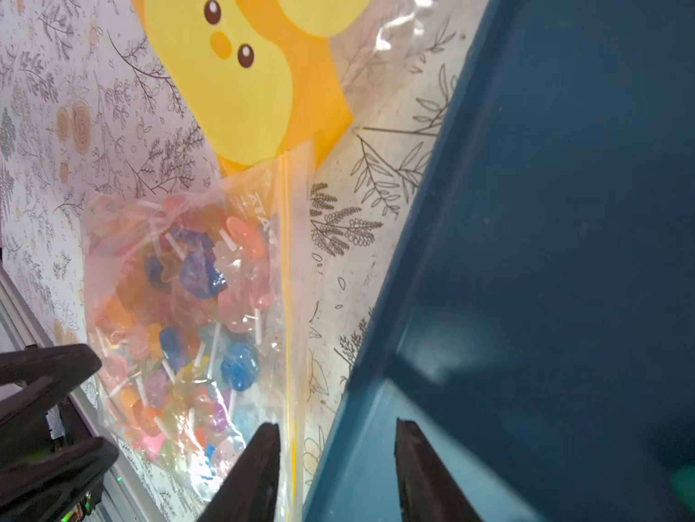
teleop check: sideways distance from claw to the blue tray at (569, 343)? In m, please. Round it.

0.06 to the right

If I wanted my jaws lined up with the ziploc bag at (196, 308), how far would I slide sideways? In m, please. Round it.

0.07 to the left

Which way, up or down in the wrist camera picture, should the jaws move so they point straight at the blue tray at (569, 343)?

up

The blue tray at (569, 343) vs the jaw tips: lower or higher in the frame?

higher

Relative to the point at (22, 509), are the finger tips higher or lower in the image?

higher

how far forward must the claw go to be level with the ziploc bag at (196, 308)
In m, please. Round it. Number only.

0.07

